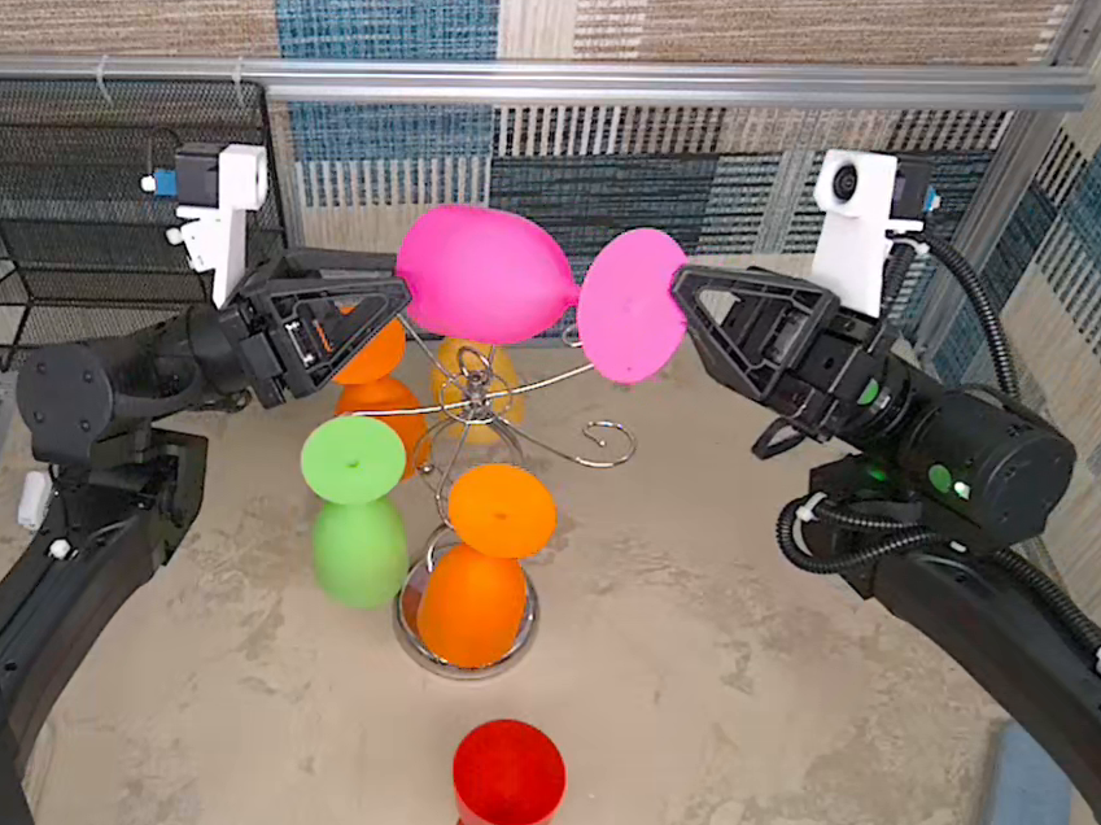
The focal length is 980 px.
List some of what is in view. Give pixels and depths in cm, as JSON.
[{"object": "red wine glass", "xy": [510, 777], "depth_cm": 80.8}, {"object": "front orange wine glass", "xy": [472, 609], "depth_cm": 73.0}, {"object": "chrome wine glass rack", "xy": [471, 669], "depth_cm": 96.5}, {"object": "green wine glass", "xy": [359, 554], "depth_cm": 77.5}]
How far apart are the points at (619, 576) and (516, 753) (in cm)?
32.5
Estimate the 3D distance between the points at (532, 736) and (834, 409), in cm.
36.9
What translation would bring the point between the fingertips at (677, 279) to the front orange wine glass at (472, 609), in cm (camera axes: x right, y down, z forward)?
-9.1, 20.7, 23.1
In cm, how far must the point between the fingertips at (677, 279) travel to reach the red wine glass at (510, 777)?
47.6
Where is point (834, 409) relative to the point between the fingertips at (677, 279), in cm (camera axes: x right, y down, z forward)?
7.8, 6.6, -0.3
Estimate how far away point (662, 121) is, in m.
1.048
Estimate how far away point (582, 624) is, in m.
0.988
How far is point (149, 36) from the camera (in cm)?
95.0
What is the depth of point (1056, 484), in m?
0.501
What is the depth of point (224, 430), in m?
1.165
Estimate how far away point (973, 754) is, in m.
0.900
